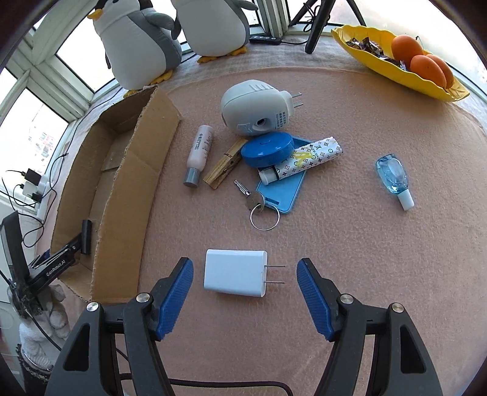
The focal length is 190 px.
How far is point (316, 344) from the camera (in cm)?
12.2
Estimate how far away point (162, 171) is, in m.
0.214
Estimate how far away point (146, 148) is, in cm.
17.6
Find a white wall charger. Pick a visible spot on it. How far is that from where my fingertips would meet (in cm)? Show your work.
Where the fingertips would meet: at (245, 264), depth ≈ 12.9 cm
White wall charger: at (230, 271), depth ≈ 13.8 cm
Forward = object depth - fingertip depth = 13.8 - 12.9 = 0.9 cm
Right of the fingertips ≈ -1.1 cm
Down from the fingertips ≈ 0.8 cm
Straight-line distance = √(forward² + right² + down²) = √(0.9² + (-1.1)² + 0.8²) = 1.6 cm
